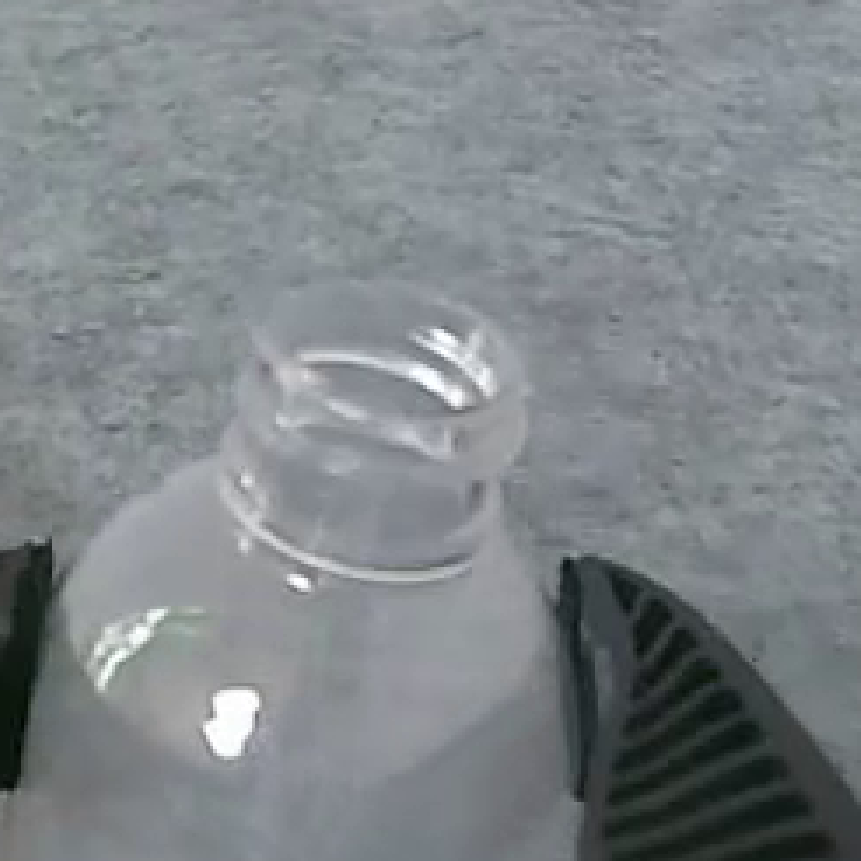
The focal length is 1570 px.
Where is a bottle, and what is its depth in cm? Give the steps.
Pixel: (288, 855)
Opposite edges: (36, 696), (558, 696)
Apparent span = 558 - 36 = 522 px
True span ≈ 3.9 cm
Distance from the camera = focal length × true span / apparent span = 1570 × 3.9 / 522 = 11.7 cm
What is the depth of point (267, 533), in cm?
11.8
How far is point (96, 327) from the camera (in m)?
0.384
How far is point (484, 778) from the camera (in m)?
0.117
